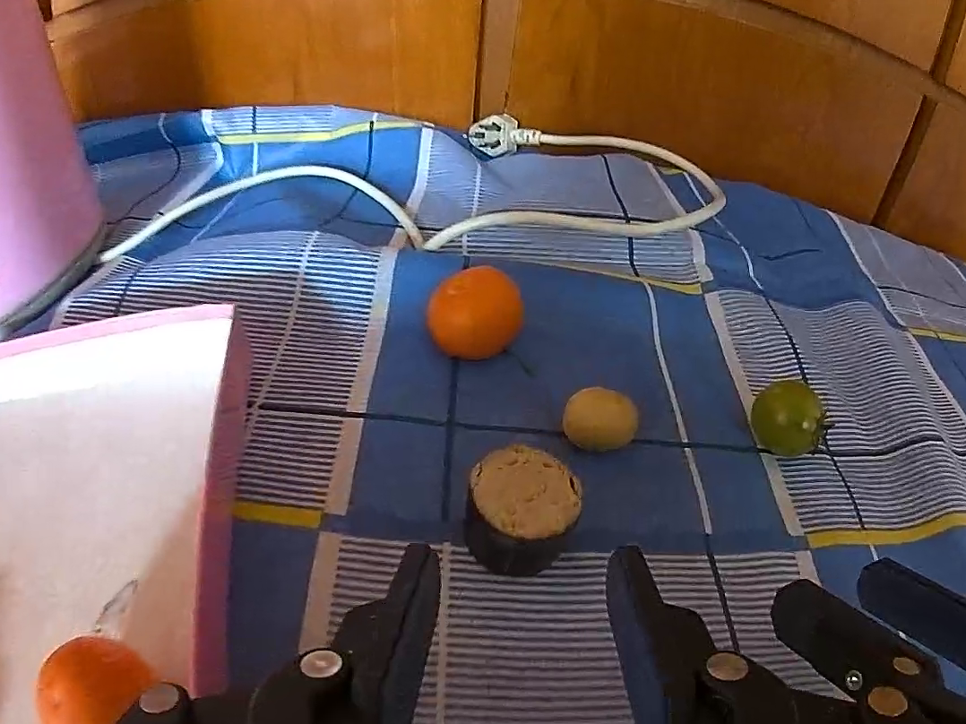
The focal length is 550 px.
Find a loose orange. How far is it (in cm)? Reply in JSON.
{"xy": [474, 313], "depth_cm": 21.9}
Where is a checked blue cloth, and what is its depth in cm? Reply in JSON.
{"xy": [929, 418], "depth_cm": 23.9}
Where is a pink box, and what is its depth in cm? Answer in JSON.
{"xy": [217, 436], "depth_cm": 15.3}
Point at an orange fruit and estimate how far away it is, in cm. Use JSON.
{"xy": [91, 696], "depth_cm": 8.8}
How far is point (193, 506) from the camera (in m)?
0.162
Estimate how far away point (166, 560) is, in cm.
14.7
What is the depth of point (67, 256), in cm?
22.4
